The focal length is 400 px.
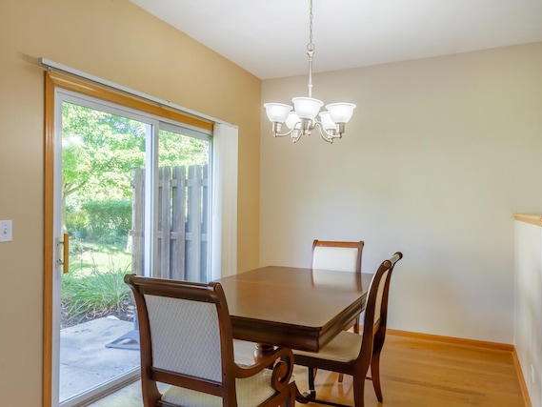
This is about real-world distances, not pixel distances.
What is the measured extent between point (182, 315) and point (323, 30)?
2604mm

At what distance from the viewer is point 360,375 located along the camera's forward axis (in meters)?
2.06

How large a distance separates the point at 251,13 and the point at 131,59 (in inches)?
36.7

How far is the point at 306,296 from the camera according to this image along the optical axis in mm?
2088

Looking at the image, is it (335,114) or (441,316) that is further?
(441,316)

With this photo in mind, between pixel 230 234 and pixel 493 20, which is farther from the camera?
pixel 230 234

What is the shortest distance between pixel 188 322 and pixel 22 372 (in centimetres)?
127

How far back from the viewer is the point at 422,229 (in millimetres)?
3775

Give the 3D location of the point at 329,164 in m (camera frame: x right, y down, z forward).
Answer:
(0.61, -0.41, 4.18)

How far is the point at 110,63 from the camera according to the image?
8.64ft

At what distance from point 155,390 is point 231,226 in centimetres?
225

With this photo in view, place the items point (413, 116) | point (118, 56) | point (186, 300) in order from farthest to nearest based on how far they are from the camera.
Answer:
point (413, 116) > point (118, 56) > point (186, 300)

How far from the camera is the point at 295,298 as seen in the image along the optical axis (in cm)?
204

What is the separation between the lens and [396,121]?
389cm

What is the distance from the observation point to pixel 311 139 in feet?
14.0

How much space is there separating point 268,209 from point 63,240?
245 centimetres

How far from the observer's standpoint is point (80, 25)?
7.99 ft

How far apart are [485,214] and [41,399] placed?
11.8 ft

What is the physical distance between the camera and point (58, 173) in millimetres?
2362

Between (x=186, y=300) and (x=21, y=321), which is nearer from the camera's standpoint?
(x=186, y=300)

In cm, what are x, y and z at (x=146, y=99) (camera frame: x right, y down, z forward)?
(-92, -77, 296)

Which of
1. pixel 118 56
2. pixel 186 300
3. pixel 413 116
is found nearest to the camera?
pixel 186 300

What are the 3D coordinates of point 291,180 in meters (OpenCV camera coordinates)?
(0.22, -0.25, 4.38)
